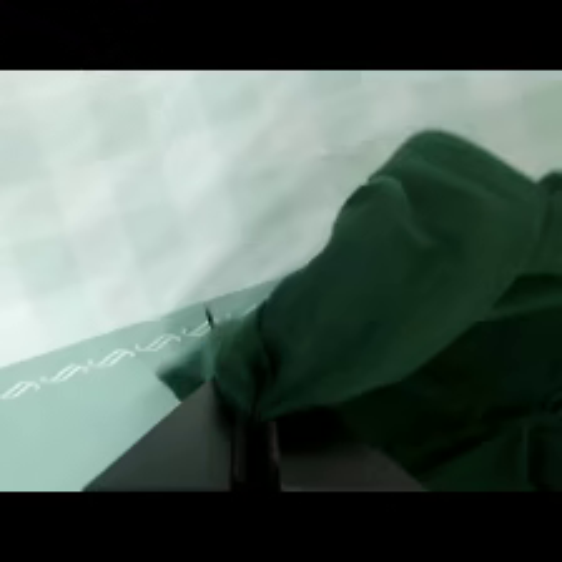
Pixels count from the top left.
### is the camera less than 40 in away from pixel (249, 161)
Yes

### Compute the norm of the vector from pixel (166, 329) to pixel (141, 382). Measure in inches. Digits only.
1.7

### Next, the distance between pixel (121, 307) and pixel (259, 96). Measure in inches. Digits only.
7.2

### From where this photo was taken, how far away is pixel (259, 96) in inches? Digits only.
17.3

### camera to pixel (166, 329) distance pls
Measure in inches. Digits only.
17.2

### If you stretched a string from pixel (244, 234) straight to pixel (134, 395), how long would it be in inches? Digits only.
5.6

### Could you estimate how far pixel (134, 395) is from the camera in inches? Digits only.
17.2

